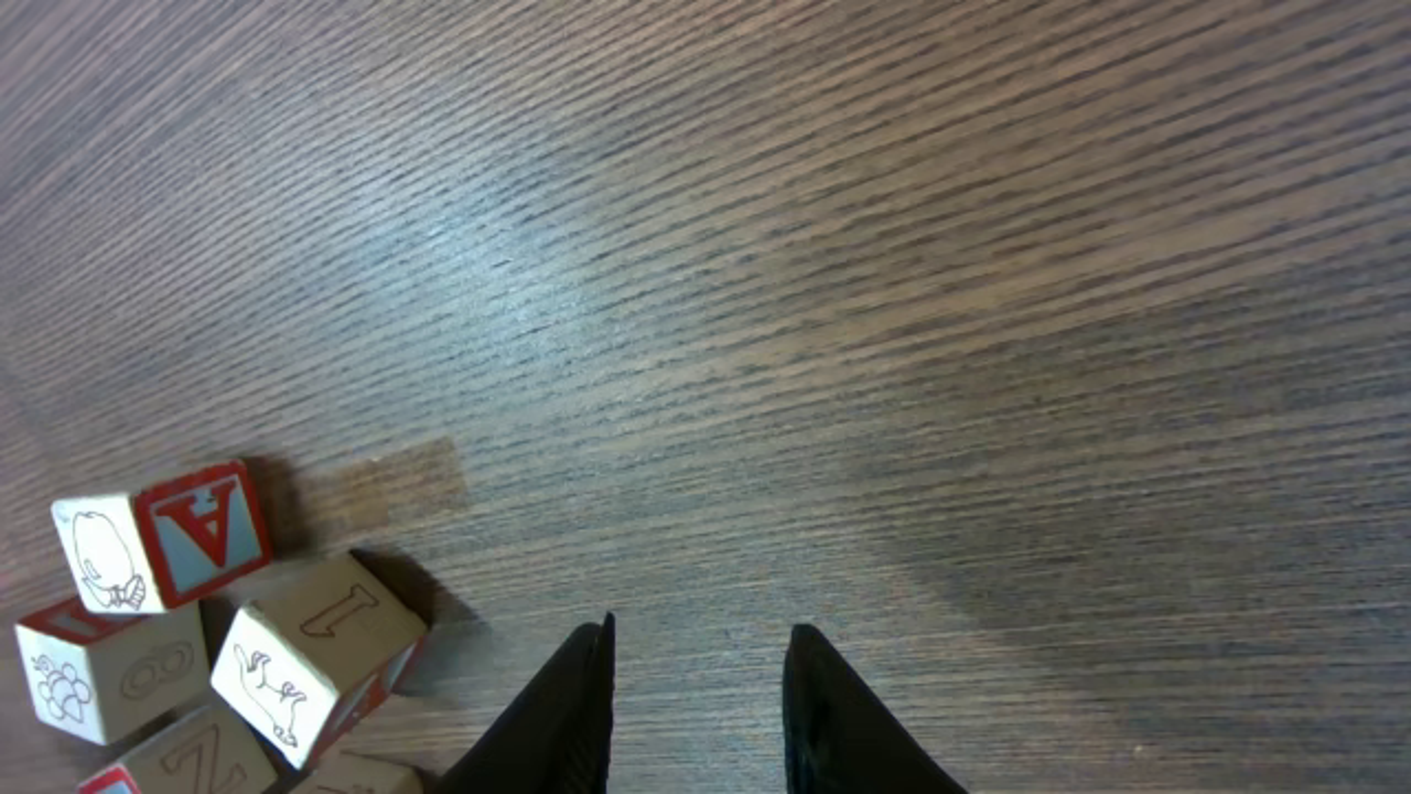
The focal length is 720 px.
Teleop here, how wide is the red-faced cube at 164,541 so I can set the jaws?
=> ~1.1 in
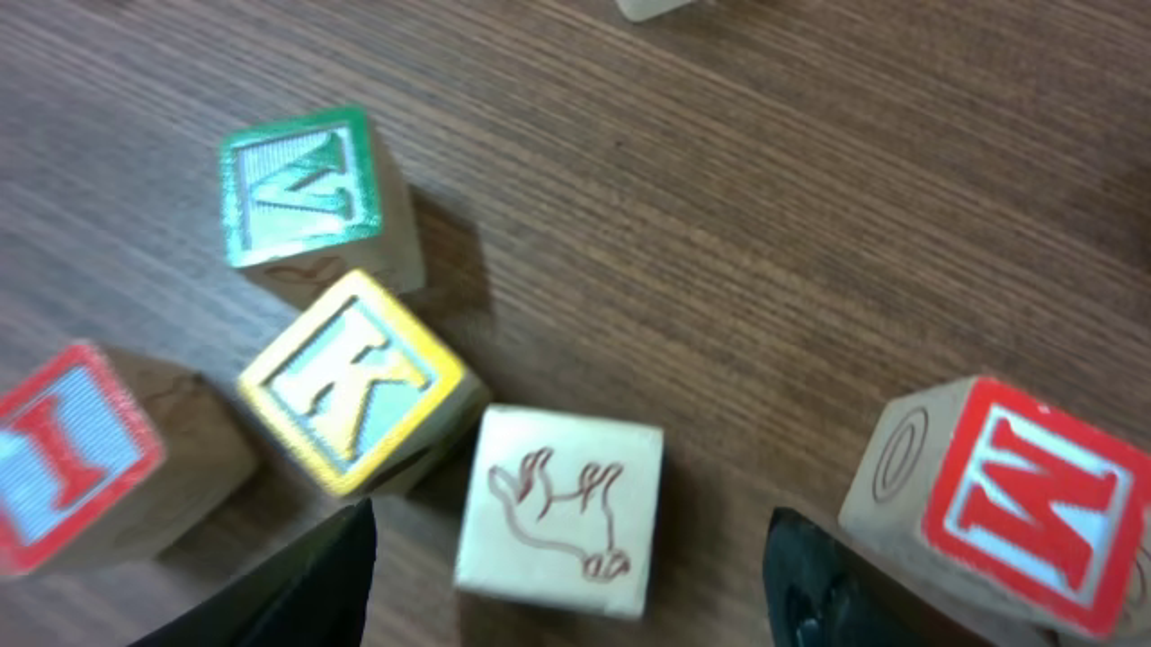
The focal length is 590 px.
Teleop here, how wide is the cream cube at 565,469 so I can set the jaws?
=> ~1.2 in
